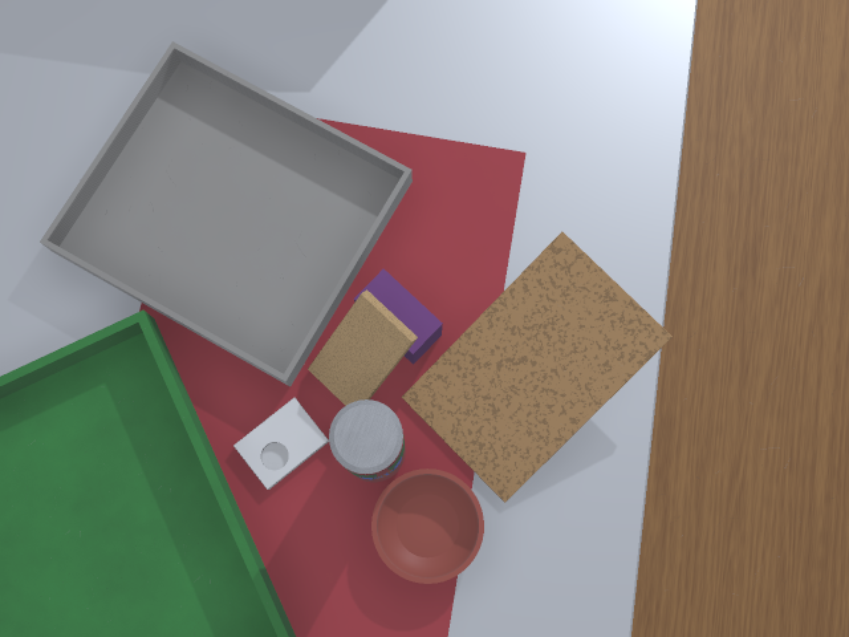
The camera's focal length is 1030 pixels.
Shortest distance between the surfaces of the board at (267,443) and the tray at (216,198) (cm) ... 1.1
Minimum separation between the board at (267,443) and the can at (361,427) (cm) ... 1.2
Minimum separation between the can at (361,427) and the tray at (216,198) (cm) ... 6.3
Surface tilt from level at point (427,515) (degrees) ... 0
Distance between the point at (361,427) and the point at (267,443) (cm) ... 15.2
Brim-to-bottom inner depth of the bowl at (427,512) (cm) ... 2.1
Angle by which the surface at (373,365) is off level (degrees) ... 42
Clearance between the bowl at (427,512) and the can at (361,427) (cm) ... 0.5
